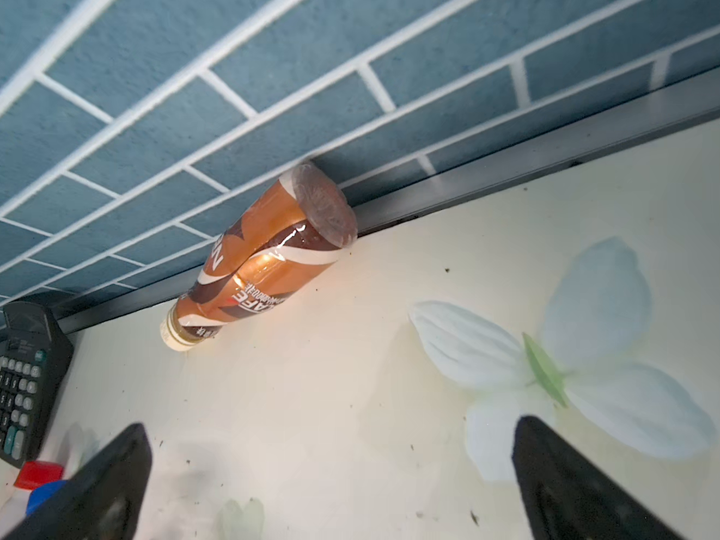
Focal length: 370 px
Using pixel coordinates with the origin at the top-left corner, does the calculator have a smaller x value than the brown bottle at column 266, row 260?
Yes
Measuring horizontal pixel position from the image's left edge, is the brown bottle at column 266, row 260 nearer to that edge than the calculator?
No
Suppose a cable pulls the calculator and the brown bottle at column 266, row 260 toward the lens at the same speed. Does the brown bottle at column 266, row 260 arrive first?
Yes
